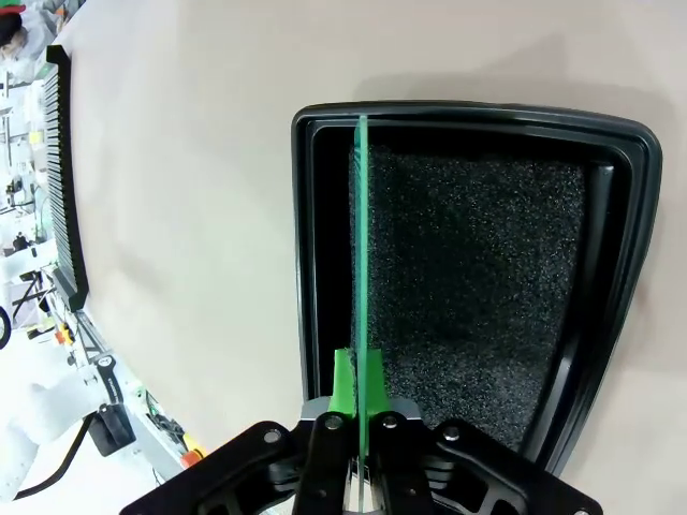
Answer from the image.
How far off is pixel (520,118) from whoever took this picture in centimeters? Round it. Write numbers in words.

ten centimetres

Pixel (520,118) and the black tray seen at (617,268): distance in centimeters? Round it. Write numbers in words.

six centimetres

Please report the distance between the lens and the black tray seen at (617,268). Answer in centimeters. Round it. Write numbers in words.

ten centimetres

Can you tell how far pixel (46,356) is from the camera in centimeters? Round it. Write numbers in words.

three hundred forty-seven centimetres

